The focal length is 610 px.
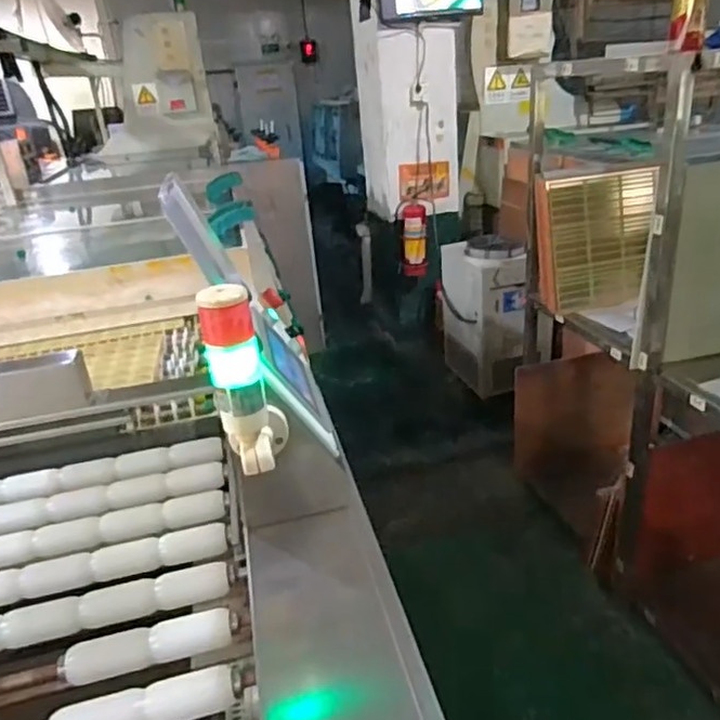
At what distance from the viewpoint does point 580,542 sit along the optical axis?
2312 millimetres

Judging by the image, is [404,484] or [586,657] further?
[404,484]

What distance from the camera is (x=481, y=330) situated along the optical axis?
9.459ft

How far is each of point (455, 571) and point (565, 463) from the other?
0.676m

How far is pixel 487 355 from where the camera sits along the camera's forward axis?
113.44 inches

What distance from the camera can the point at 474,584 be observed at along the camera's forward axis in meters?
1.947

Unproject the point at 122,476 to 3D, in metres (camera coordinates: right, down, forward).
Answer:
(-0.416, 0.205, 1.085)

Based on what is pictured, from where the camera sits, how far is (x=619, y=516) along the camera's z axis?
1.746 meters

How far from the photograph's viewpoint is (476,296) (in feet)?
9.259

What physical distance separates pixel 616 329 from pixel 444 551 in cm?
93.1

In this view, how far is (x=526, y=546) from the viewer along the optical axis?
1.915 metres

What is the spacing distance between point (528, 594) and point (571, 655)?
197 millimetres

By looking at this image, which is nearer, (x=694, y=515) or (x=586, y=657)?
(x=586, y=657)

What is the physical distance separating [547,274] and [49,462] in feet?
4.967

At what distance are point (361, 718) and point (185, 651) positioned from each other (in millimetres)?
259

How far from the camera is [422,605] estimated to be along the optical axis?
6.005ft

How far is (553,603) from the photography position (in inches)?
71.74

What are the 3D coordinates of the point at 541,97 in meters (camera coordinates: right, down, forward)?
(0.561, -0.807, 1.831)

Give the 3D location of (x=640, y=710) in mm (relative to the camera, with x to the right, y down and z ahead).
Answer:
(736, 919, 1576)

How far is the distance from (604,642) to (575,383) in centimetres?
90.5

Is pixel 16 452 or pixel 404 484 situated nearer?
pixel 16 452

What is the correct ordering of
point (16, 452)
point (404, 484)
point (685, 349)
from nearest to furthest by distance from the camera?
1. point (16, 452)
2. point (685, 349)
3. point (404, 484)

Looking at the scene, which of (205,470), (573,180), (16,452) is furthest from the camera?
(573,180)
